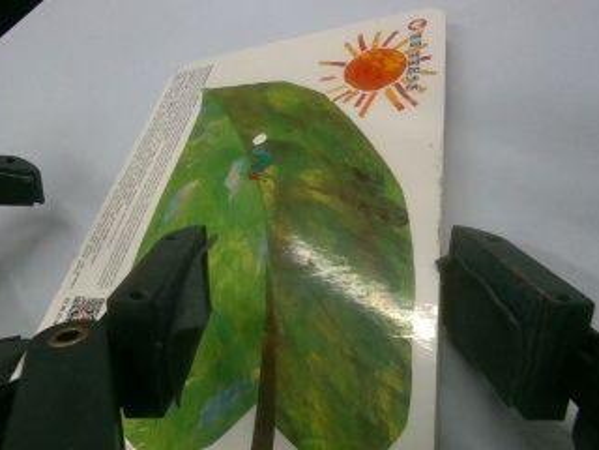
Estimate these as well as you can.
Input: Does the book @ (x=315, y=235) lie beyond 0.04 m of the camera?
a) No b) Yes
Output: b
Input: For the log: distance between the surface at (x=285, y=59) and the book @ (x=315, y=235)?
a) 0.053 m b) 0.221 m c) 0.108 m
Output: c
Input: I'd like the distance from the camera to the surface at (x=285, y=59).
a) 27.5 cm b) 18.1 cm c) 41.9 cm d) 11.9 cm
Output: b
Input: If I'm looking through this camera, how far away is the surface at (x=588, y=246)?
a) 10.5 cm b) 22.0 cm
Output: a
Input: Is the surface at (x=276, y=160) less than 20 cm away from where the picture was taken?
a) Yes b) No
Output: a
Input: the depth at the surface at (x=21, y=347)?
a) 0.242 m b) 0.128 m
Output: b
